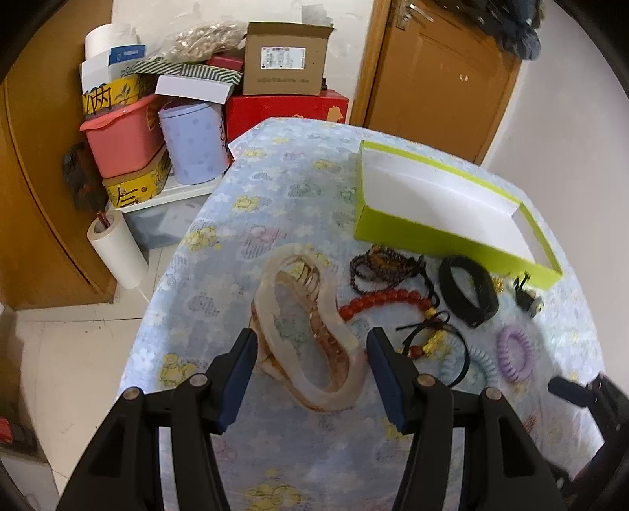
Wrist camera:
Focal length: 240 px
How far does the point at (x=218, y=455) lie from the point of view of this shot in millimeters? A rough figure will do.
approximately 91 mm
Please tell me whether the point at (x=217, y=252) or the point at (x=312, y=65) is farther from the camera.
the point at (x=312, y=65)
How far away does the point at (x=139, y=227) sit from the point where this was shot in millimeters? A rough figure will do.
approximately 679 mm
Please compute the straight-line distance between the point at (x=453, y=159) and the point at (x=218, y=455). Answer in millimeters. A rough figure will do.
approximately 526 mm
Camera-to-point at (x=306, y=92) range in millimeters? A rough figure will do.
approximately 609 mm
